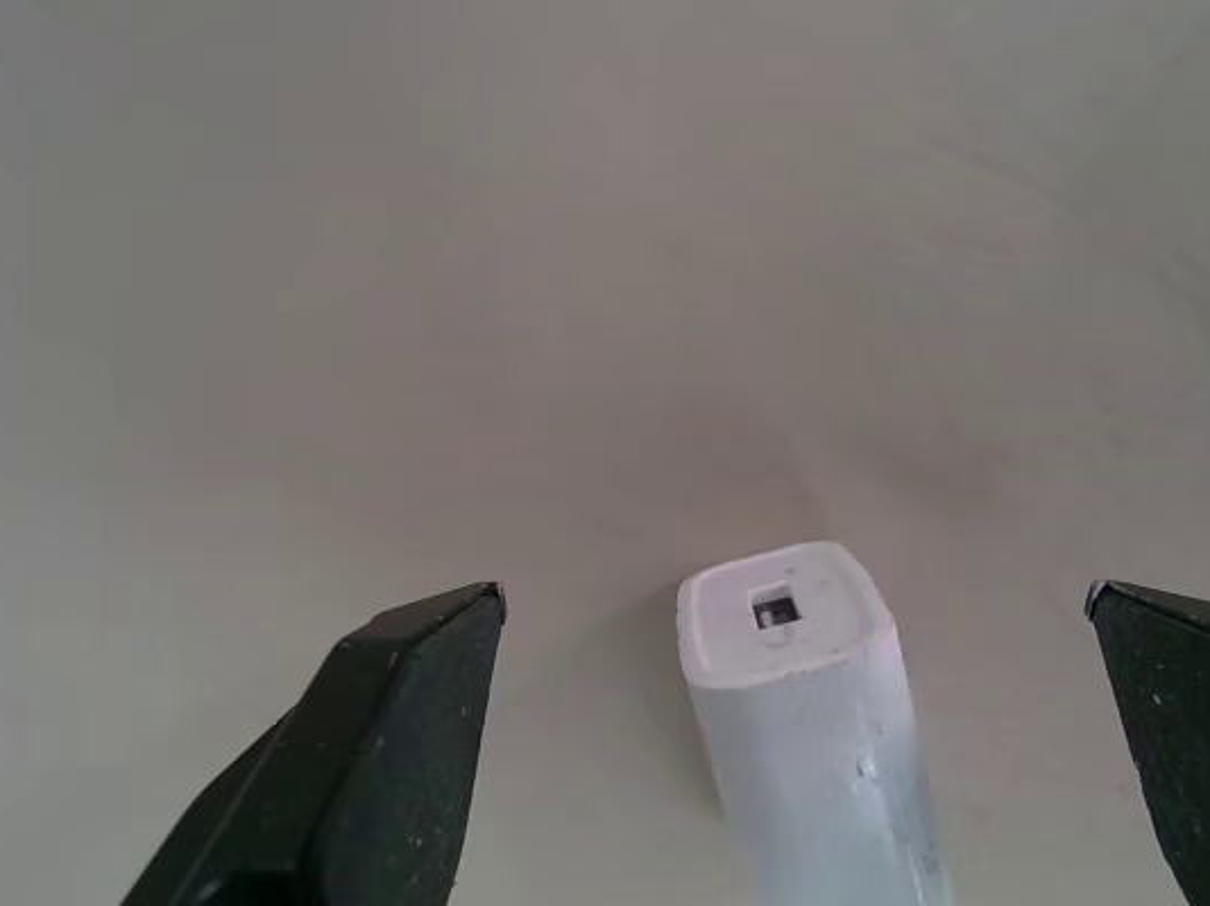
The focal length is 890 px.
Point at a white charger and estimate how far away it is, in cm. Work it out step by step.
Location: (819, 812)
Endpoints: (729, 820), (925, 765)
Span in the image = sqrt((925 - 729)^2 + (820 - 765)^2) = 204 px
Real span: about 2.4 cm
Distance = focal length * real span / span in the image = 890 * 2.4 / 204 = 10.5 cm
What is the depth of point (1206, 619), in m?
0.082
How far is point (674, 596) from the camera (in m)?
0.126
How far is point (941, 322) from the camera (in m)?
0.116
